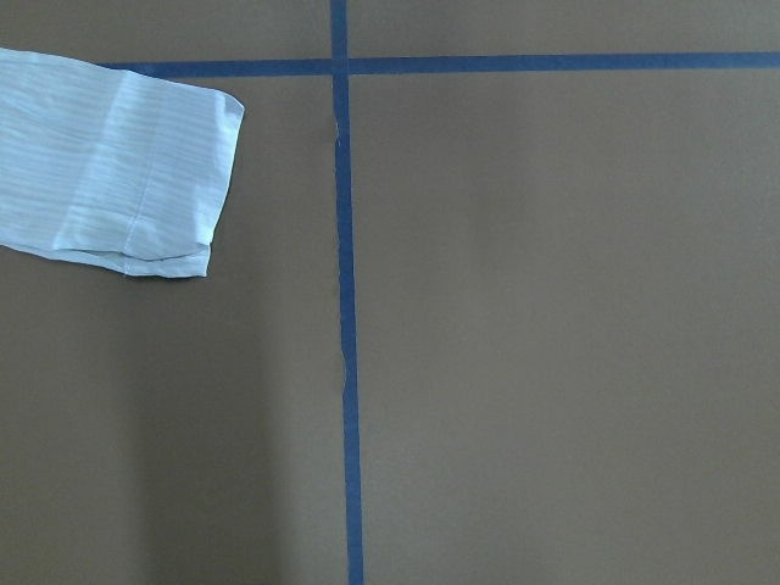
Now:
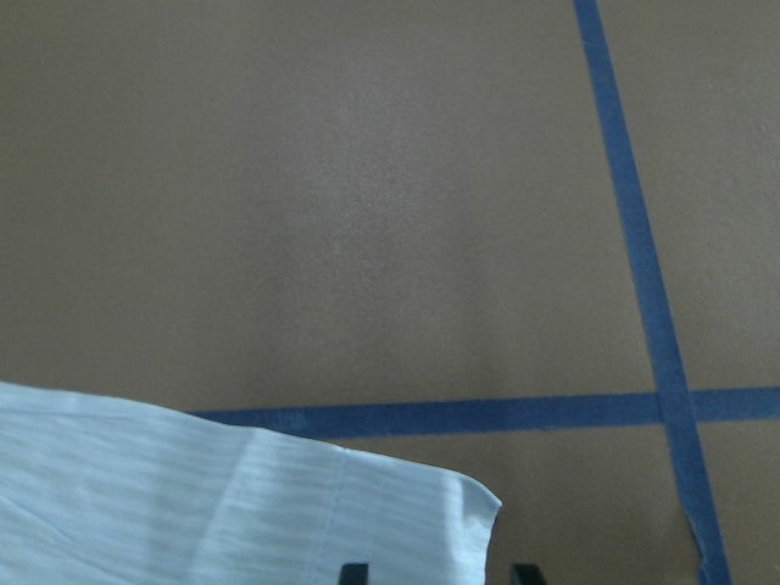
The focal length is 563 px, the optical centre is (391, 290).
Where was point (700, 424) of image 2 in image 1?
[350, 75]
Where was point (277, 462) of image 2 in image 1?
[138, 87]
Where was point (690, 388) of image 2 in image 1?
[348, 56]
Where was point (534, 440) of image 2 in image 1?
[265, 80]
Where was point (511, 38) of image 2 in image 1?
out of view
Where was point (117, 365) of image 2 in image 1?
[54, 38]
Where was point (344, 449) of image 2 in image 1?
[170, 82]
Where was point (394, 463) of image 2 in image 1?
[194, 88]
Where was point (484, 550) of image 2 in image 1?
[237, 128]
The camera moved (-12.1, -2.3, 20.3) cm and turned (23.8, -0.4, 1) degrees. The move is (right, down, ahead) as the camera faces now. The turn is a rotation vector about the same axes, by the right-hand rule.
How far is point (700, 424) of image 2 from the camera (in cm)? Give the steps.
Same point in image 1: (350, 75)
Lens distortion: small
Without the rotation = (350, 75) rotated by (-23.8, 0.4, -1) degrees = (355, 319)
Shift in x = 355 - 700 = -345 px
Pixels from centre = 355 - 391 = -36 px
Depth = (focal length * move right - pixels from centre * move ahead) / shift = (563 * (-12.1) - (-36) * 20.3) / (-345) = (-6812.3 - (-730.8)) / (-345) = -6081.5 / (-345) = 17.6 cm
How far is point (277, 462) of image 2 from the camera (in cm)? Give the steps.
Same point in image 1: (138, 87)
Lens distortion: small
Without the rotation = (138, 87) rotated by (-23.8, 0.4, -1) degrees = (155, 333)
Shift in y = 333 - 462 = -129 px
Pixels from centre = 333 - 290 = 43 px
Depth = (focal length * move down - pixels from centre * move ahead) / shift = (563 * (-2.3) - 43 * 20.3) / (-129) = (-1294.9 - 872.9) / (-129) = -2167.8 / (-129) = 16.8 cm
